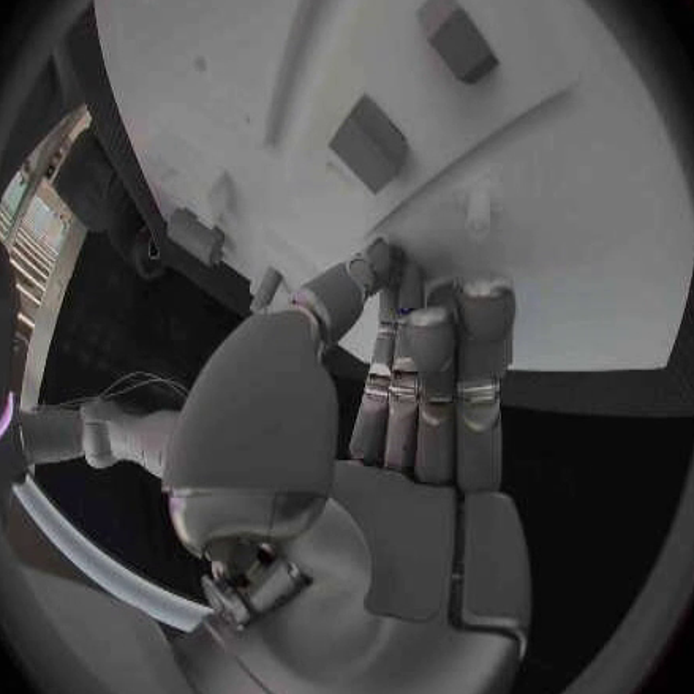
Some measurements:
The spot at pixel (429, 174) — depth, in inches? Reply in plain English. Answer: The spot at pixel (429, 174) appears at a camera distance of 2.6 inches.
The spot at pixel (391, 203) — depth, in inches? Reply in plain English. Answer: The spot at pixel (391, 203) appears at a camera distance of 3.4 inches.
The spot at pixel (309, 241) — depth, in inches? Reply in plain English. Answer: The spot at pixel (309, 241) appears at a camera distance of 5.8 inches.
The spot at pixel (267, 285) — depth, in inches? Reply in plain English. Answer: The spot at pixel (267, 285) appears at a camera distance of 6.8 inches.
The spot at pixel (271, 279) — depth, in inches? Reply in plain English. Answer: The spot at pixel (271, 279) appears at a camera distance of 6.9 inches.
